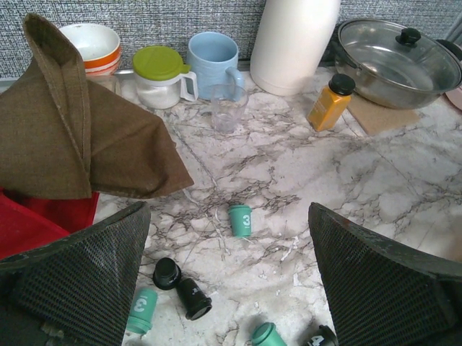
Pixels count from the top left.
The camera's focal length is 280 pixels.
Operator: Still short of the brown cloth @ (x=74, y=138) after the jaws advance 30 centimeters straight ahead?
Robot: No
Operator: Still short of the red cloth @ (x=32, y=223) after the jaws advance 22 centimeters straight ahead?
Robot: No
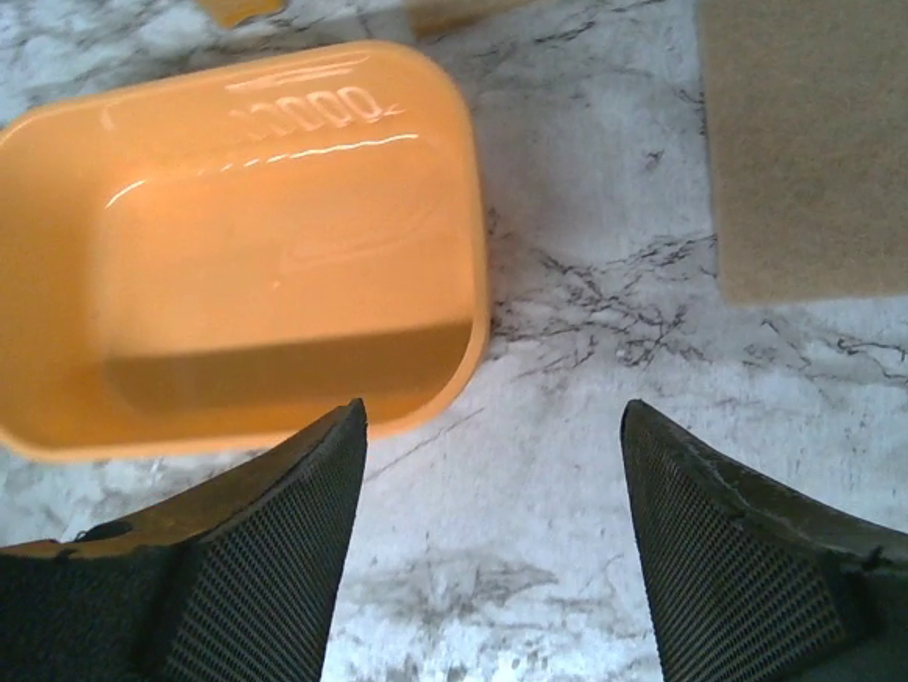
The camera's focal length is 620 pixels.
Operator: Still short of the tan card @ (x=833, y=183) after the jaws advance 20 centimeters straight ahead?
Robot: No
